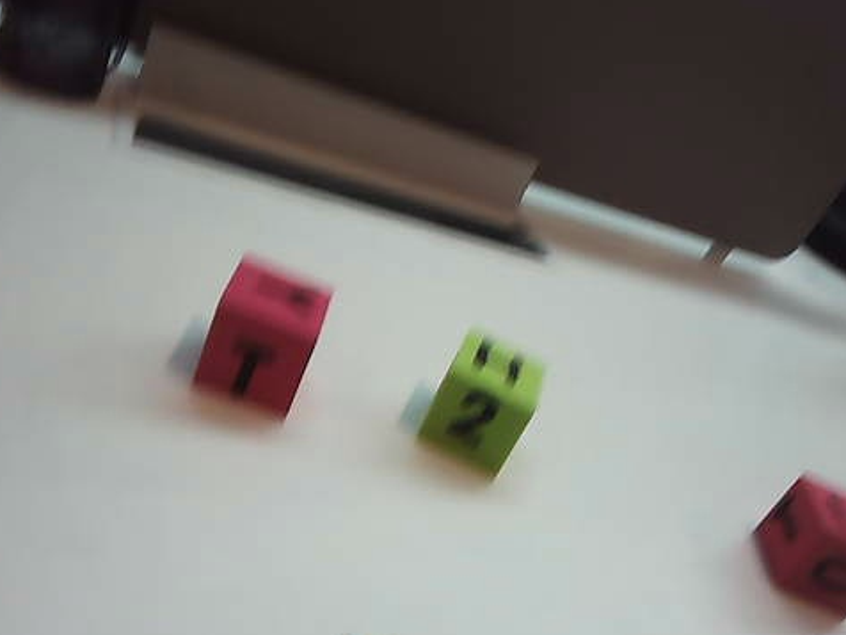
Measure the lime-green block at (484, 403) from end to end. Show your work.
True span ≈ 6.9 cm
Opposite edges: (458, 456), (512, 348)
Apparent span = sqrt((512 - 458)^2 + (456 - 348)^2) = 121 px
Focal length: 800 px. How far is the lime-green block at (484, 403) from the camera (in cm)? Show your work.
Depth = focal length * true span / apparent span = 800 * 6.9 / 121 = 45.6 cm
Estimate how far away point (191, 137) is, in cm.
63.9
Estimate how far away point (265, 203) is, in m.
0.603
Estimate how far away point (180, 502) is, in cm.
34.0
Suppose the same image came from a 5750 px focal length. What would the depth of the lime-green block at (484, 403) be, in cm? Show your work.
Depth = focal length * true span / apparent span = 5750 * 6.9 / 121 = 327.9 cm
